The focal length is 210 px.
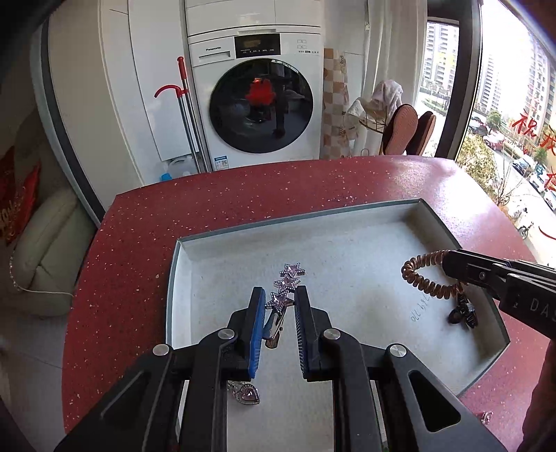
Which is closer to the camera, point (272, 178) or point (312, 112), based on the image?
point (272, 178)

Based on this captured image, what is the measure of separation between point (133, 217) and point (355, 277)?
0.319 m

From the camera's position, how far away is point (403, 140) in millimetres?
646

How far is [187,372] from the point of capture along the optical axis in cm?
6.2

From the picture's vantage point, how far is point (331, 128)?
1.076 metres

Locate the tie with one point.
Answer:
[423,274]

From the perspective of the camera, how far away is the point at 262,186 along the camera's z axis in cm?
30.6

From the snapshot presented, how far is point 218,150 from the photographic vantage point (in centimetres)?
100.1

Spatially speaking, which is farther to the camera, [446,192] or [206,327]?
[446,192]

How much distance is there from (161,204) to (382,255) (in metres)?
0.313

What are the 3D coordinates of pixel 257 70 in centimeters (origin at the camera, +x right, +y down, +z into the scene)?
(-10.1, -72.9, 72.2)

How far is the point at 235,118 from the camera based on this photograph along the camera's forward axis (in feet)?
2.900

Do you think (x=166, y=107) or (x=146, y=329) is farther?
(x=166, y=107)

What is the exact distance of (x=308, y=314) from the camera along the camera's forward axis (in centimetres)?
8.9

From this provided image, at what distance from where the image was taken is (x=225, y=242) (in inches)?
8.18

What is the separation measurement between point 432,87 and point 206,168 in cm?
145.2

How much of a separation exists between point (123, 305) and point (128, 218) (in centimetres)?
15.6

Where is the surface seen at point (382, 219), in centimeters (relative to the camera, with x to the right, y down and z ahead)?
(12.1, -2.2, 23.3)
